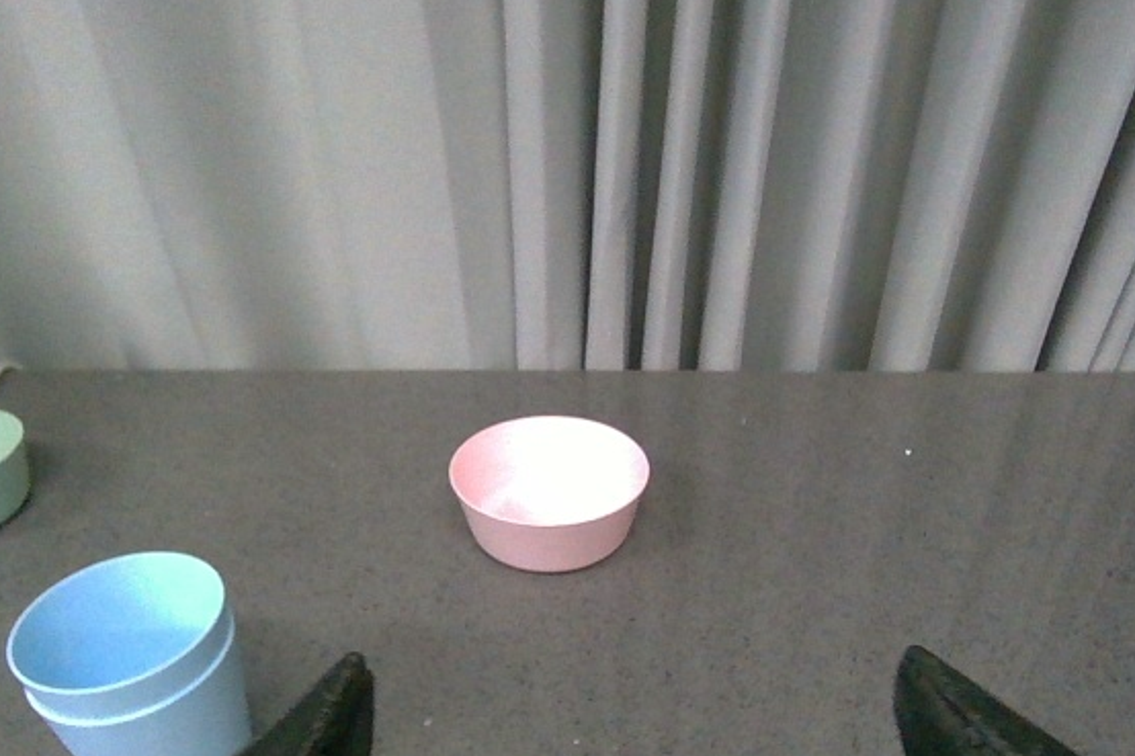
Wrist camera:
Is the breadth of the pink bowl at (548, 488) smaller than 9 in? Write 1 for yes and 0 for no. 1
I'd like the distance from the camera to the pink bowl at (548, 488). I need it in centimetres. 54.6
